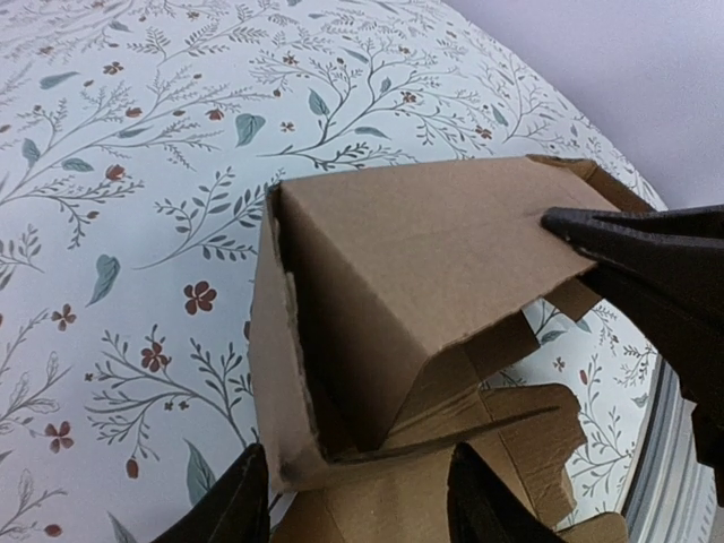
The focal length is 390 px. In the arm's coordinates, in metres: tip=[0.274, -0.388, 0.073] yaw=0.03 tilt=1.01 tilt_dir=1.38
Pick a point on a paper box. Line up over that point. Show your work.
Paper box: at (398, 274)
Spot straight below the gripper: (304, 467)
Error right in the image ≈ -0.009 m, after correcting for the viewing angle (in raw pixels, the point is right of the landing spot)
Error up in the image ≈ 0.032 m
Image right, in the arm's axes = (cos(yaw), sin(yaw)) = (cos(0.03), sin(0.03)) = (1.000, 0.030)
Image up, in the arm's axes = (-sin(yaw), cos(yaw)) = (-0.030, 1.000)
Move = error right × image right + error up × image up = -0.009 × (1.000, 0.030) + 0.032 × (-0.030, 1.000) = (-0.010, 0.032) m
New position = tip + move = (0.274, -0.388) + (-0.010, 0.032) = (0.264, -0.356) m
Distance to move = √((-0.010)² + 0.032²) = 0.034 m
Lined up to begin with (within 0.02 m)? 0.034 ≥ 0.02, so no
